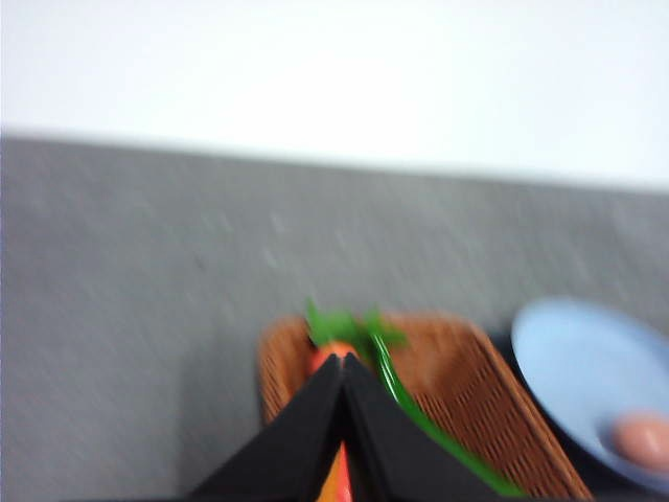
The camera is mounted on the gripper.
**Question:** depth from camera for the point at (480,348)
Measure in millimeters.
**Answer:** 408 mm.

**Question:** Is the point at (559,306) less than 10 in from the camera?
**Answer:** No.

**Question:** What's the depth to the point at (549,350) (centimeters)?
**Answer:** 50.9 cm.

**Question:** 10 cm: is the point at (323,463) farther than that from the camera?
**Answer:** No.

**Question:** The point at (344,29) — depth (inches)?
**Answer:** 27.4 in.

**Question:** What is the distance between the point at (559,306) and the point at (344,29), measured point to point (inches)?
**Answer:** 19.0 in.

